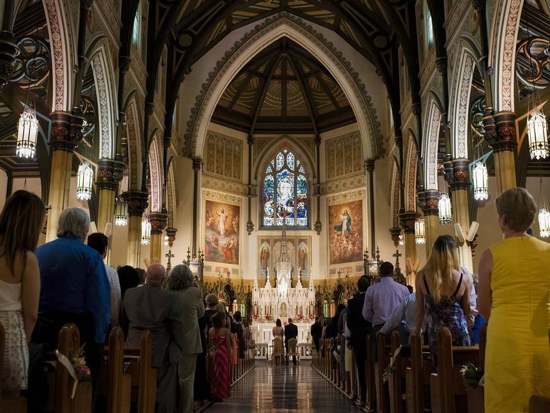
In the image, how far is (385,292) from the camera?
7458 mm

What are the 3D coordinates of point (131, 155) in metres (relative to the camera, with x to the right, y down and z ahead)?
(-4.45, -1.57, 18.96)

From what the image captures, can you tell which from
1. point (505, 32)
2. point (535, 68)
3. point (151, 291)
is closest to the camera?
point (151, 291)

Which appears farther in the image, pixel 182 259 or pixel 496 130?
pixel 182 259

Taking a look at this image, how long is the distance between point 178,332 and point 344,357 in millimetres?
5170

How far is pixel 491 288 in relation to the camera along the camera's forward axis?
3.39 m

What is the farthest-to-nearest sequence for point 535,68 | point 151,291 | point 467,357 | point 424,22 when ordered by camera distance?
1. point 424,22
2. point 535,68
3. point 151,291
4. point 467,357

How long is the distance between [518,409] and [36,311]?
256 cm

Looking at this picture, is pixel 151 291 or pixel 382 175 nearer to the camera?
pixel 151 291

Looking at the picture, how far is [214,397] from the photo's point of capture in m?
9.34

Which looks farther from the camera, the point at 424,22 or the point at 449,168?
the point at 424,22

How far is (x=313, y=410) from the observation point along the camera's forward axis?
794 centimetres

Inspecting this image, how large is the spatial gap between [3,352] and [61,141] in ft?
33.8

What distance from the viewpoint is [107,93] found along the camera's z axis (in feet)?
51.9

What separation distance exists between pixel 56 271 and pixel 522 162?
522 inches

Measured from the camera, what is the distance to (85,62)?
13.3 m

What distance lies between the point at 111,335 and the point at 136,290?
138cm

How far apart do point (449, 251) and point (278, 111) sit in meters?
27.5

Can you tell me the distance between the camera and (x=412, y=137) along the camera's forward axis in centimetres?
2034

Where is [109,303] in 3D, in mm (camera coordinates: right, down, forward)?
(-1201, 706, 4459)

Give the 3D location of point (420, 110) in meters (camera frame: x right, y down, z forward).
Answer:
(4.59, -3.02, 19.18)

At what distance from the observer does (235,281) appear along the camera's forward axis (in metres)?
29.2

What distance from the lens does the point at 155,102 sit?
2131 centimetres
